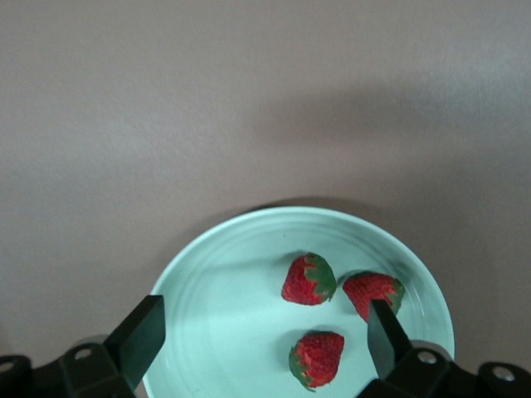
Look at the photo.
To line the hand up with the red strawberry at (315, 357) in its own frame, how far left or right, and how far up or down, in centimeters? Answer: To line the gripper up with the red strawberry at (315, 357) in its own frame, it should move 2.7 centimeters right and 4.9 centimeters down.
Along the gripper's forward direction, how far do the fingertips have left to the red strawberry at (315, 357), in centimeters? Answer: Approx. 4.9 centimeters.
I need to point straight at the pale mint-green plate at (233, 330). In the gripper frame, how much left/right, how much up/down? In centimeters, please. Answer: The gripper should go 2.8 centimeters left and 4.4 centimeters down.
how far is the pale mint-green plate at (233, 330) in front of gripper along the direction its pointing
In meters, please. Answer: Looks like 0.072 meters.
